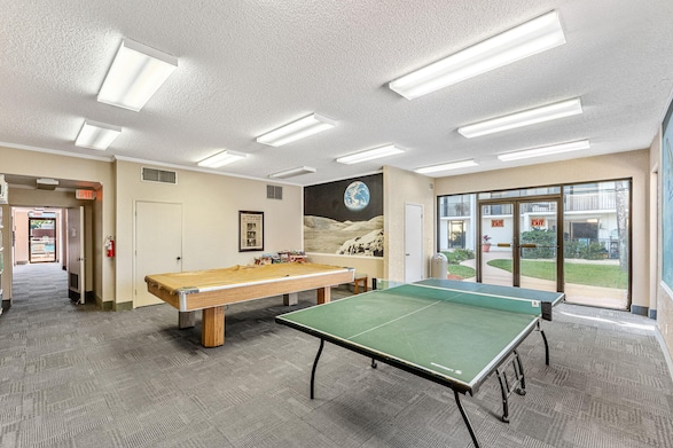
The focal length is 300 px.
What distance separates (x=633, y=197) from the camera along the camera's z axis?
5.25 m

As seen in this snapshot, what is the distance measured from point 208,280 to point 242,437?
2317mm

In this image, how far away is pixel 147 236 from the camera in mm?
5580

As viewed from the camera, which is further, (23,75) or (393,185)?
(393,185)

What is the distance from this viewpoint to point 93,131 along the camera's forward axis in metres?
3.83

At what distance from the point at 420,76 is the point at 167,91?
2370mm

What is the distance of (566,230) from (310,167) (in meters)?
5.25

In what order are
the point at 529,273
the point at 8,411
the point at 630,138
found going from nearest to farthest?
the point at 8,411
the point at 630,138
the point at 529,273

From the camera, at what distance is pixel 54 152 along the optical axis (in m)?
4.85

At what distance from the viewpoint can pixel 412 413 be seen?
235cm

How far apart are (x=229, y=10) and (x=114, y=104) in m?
1.92

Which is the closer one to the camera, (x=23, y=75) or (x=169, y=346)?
(x=23, y=75)

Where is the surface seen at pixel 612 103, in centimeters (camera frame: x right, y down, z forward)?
(295, -129, 334)

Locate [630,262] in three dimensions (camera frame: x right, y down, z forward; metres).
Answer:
(5.01, 0.67, 5.30)

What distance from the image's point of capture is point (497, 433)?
2.12 metres

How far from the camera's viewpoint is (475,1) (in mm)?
1842

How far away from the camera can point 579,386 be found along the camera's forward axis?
279cm

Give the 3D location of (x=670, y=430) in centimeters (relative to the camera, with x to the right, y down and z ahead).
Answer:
(238, 148, 220)

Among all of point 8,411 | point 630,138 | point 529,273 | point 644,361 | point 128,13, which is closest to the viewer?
point 128,13

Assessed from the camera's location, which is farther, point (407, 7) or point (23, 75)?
point (23, 75)

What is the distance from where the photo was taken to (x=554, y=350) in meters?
3.63

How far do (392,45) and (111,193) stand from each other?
18.2 ft

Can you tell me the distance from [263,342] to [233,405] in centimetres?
137
